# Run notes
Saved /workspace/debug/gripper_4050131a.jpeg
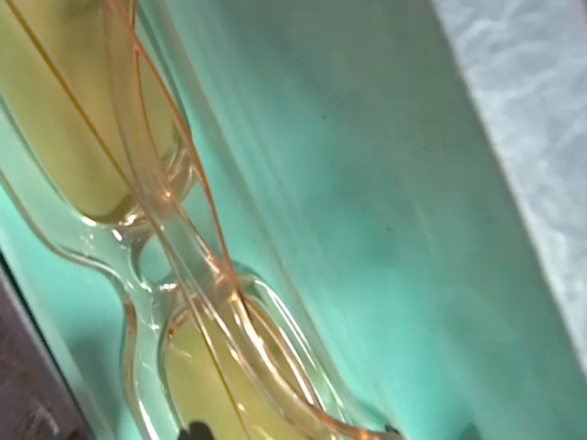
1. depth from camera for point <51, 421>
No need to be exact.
105 millimeters
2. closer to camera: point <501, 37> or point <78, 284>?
Point <501, 37>
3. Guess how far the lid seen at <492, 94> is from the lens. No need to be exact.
61 millimeters
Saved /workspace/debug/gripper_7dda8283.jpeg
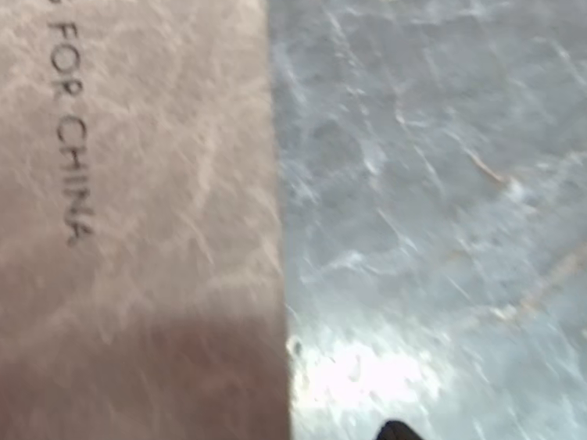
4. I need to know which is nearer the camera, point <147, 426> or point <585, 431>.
Point <147, 426>
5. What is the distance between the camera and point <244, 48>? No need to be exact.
84 millimeters
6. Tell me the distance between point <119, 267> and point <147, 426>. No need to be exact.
24 millimeters
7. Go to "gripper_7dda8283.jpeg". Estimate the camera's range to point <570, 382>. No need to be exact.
154 millimeters
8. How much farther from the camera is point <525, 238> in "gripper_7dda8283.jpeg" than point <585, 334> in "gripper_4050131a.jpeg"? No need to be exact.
77 millimeters
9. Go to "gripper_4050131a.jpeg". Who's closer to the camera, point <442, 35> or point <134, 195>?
Point <442, 35>
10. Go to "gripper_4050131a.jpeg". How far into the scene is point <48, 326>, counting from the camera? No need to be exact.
102 millimeters
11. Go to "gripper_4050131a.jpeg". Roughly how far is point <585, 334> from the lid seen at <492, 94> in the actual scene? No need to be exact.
27 millimeters
